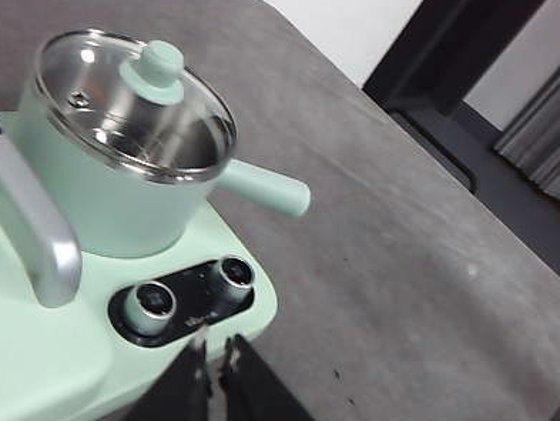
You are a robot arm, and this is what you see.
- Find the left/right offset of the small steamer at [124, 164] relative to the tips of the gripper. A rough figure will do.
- Left by 6 centimetres.
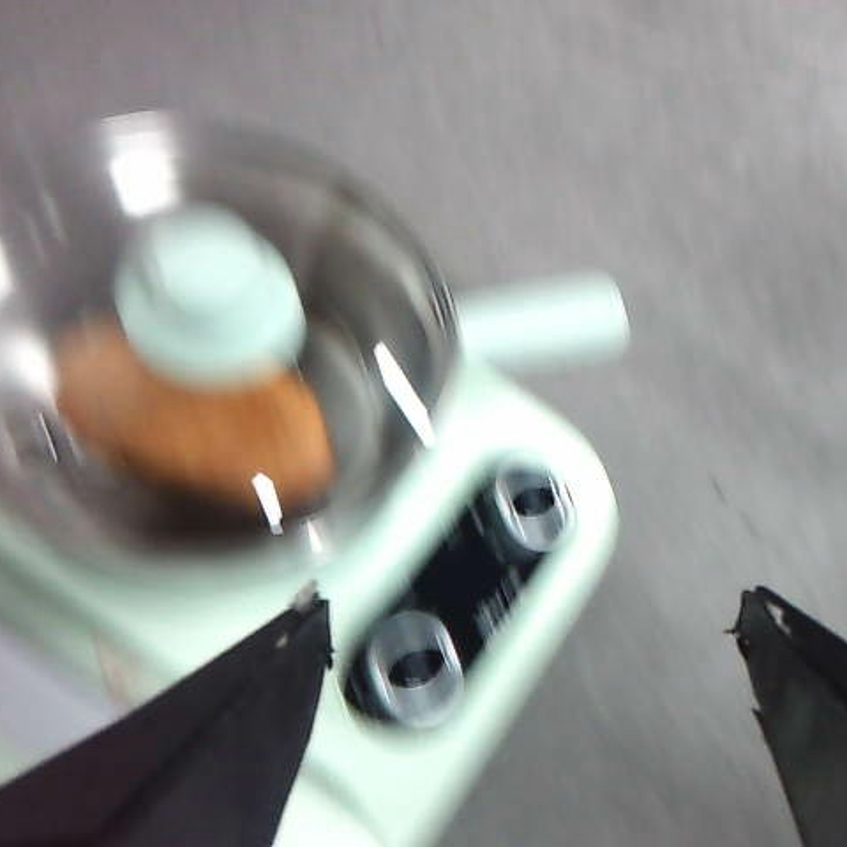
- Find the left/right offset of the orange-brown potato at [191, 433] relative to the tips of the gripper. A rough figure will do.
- Left by 11 centimetres.
